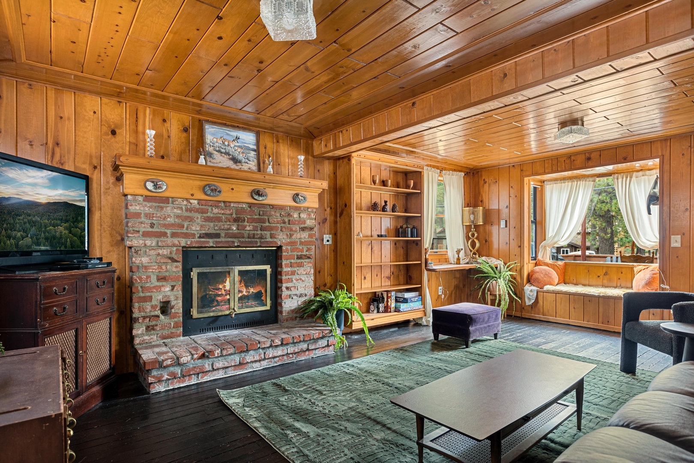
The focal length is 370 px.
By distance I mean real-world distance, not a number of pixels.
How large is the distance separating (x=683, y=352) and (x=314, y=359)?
2940 mm

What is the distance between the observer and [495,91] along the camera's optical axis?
2.81 m

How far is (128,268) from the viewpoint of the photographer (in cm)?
335

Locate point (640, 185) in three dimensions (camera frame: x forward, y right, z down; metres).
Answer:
(5.28, 4.20, -0.66)

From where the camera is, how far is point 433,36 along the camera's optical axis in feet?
7.88

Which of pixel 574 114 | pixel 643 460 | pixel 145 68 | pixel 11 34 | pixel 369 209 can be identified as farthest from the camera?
pixel 369 209

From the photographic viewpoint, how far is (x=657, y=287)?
4539mm

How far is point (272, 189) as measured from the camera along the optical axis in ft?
13.4

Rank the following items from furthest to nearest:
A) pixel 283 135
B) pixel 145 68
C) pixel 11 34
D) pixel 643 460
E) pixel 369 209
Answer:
pixel 369 209
pixel 283 135
pixel 145 68
pixel 11 34
pixel 643 460

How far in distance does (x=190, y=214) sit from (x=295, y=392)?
1.93 meters

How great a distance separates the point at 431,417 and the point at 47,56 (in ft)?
11.3

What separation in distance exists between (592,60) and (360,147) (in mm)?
2402

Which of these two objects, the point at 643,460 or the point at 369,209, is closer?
the point at 643,460

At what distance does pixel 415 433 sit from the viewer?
7.54 feet

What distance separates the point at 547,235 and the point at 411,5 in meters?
5.24

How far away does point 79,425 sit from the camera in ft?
7.85

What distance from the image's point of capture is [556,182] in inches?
241

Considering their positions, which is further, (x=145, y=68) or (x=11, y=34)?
(x=145, y=68)

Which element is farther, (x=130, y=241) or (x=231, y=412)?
(x=130, y=241)

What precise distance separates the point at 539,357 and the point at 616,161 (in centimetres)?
363

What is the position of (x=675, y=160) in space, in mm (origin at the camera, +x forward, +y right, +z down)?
(4422, 3937, -855)

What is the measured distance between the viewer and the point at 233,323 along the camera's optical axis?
12.8ft

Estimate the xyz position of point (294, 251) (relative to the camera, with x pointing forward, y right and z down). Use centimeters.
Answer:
(427, -61, 23)
